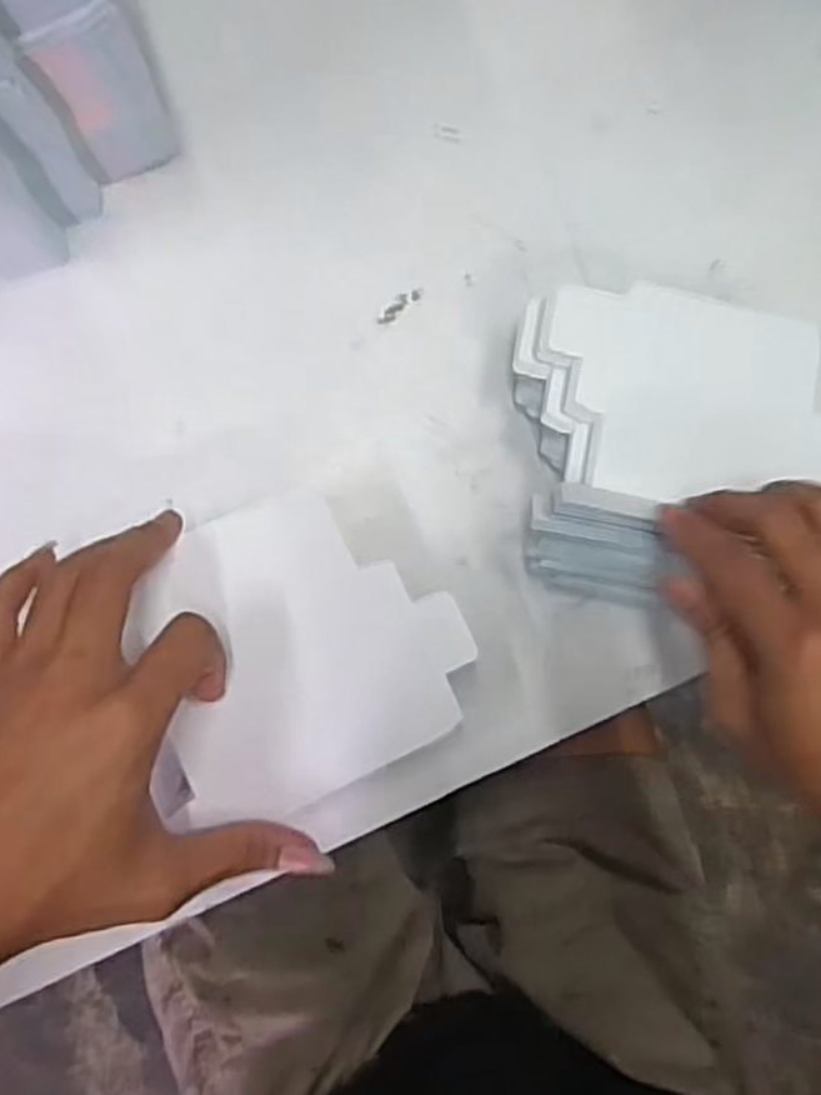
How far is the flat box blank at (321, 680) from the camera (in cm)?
37.4
